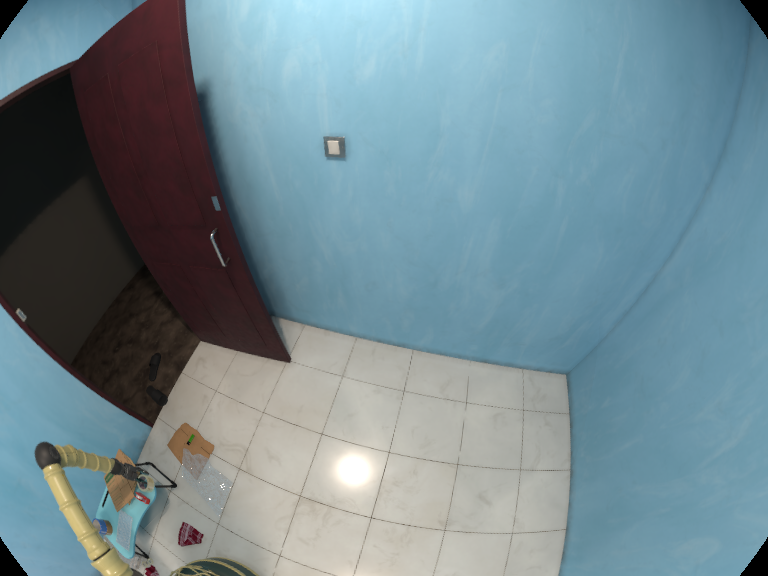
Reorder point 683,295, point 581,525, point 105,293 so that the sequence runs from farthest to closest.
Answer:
1. point 105,293
2. point 581,525
3. point 683,295

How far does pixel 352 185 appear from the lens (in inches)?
41.79

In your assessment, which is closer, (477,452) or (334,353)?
(477,452)

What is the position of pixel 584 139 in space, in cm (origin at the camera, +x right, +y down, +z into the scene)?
(68.5, -50.8, 67.1)

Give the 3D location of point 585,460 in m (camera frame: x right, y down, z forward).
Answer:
(1.182, 1.012, 1.086)

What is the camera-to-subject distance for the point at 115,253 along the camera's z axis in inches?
76.96

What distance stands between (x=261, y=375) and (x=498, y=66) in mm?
2017

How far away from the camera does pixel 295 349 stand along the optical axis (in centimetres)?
180.6

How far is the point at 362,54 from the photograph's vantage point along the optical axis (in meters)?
0.67

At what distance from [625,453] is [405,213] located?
1586 mm

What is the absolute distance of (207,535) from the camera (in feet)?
2.88

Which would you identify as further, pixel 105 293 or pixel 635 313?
pixel 105 293

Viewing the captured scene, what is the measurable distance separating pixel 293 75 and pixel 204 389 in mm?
1896

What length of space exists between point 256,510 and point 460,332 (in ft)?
5.23

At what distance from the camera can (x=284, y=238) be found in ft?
4.49

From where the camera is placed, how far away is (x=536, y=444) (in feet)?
4.39

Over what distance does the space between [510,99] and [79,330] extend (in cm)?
377.2

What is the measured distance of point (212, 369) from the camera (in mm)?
1645

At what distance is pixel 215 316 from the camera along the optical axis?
4.746 feet

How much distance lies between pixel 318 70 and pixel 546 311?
150.3 cm

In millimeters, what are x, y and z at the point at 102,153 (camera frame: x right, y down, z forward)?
(-1263, -603, 659)

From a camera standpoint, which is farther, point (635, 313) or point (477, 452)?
point (477, 452)

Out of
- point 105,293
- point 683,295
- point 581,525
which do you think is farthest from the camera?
point 105,293
